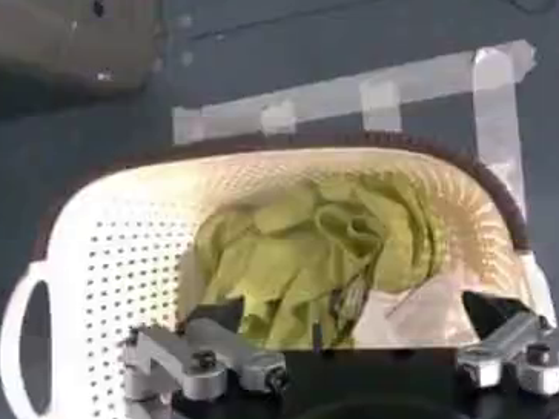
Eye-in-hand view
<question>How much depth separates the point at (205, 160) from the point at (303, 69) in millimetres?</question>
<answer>166 mm</answer>
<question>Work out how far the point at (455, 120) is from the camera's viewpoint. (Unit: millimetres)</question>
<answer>478 mm</answer>
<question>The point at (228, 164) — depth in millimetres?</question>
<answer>384 mm</answer>
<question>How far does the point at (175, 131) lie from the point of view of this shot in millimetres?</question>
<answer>605 mm</answer>
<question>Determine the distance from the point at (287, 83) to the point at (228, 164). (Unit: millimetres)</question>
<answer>198 mm</answer>
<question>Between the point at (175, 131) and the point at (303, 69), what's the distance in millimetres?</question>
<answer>171 mm</answer>
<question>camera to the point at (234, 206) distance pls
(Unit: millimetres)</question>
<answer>534 mm</answer>
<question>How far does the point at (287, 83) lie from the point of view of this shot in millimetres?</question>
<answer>546 mm</answer>
